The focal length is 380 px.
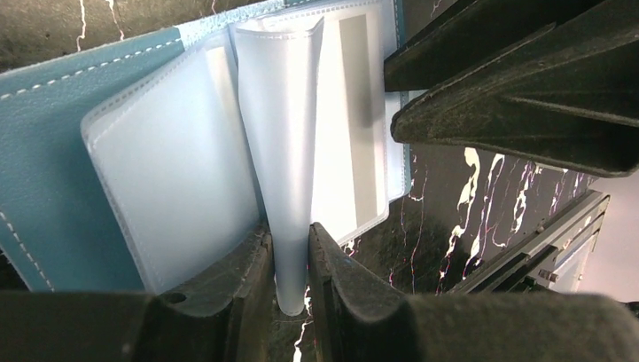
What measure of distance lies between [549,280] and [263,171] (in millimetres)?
464

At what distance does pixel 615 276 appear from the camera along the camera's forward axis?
23.14 inches

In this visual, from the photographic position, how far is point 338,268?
9.5cm

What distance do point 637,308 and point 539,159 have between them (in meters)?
0.294

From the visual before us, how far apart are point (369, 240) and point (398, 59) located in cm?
9.5

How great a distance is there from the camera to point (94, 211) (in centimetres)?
9.7

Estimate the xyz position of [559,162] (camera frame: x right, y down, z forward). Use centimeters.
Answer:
(8.4, -0.6, 13.9)

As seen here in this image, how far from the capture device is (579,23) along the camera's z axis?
10.7cm

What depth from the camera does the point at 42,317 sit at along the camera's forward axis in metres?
0.031

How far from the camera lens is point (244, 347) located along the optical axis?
0.079 meters

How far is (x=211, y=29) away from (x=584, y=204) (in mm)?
567

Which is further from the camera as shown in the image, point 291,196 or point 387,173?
point 387,173

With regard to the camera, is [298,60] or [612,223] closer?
[298,60]

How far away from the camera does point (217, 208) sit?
11.3 centimetres

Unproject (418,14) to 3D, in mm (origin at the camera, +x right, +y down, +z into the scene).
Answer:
(45, -76, 179)

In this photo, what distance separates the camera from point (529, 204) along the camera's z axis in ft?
1.197

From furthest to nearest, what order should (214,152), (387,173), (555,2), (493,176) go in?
(493,176)
(387,173)
(555,2)
(214,152)

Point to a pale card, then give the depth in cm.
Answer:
[352, 100], 14.6 cm
